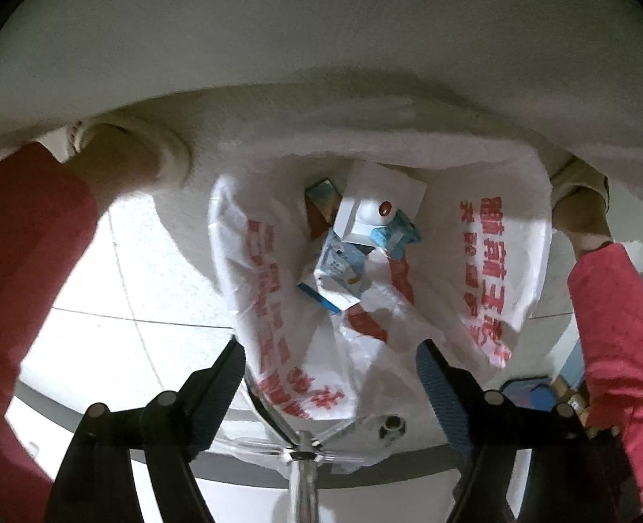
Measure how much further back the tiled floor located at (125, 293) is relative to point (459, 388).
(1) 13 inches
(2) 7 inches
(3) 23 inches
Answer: (1) 13 inches
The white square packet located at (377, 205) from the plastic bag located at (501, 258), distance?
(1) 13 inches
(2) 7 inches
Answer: (2) 7 inches
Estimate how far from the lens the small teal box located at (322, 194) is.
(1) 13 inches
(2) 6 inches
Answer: (1) 13 inches
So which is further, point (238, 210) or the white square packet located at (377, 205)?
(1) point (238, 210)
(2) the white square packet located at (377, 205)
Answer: (2) the white square packet located at (377, 205)
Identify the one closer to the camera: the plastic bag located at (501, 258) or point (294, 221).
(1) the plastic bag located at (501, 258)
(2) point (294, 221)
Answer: (1) the plastic bag located at (501, 258)
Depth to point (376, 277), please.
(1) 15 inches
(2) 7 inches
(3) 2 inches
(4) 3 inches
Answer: (1) 15 inches
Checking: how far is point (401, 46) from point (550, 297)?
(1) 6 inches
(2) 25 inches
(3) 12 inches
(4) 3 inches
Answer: (2) 25 inches
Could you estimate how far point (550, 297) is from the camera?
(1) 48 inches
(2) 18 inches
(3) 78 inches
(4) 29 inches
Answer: (2) 18 inches
